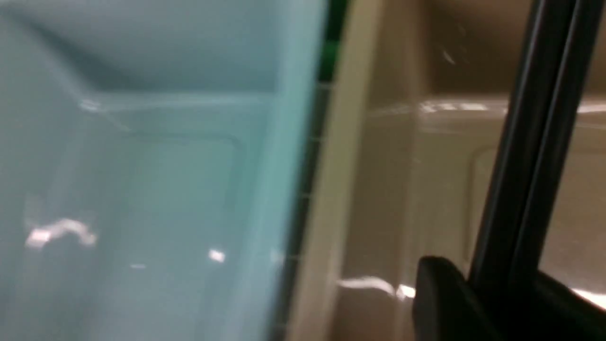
Q: How much further from the camera does pixel (139, 244) appear to be than pixel (472, 310) in cm?
A: 20 cm
Q: distance camera pixel (100, 231)
Answer in cm.
A: 29 cm
Q: From the camera, how far is pixel (98, 15) in cm?
A: 27 cm
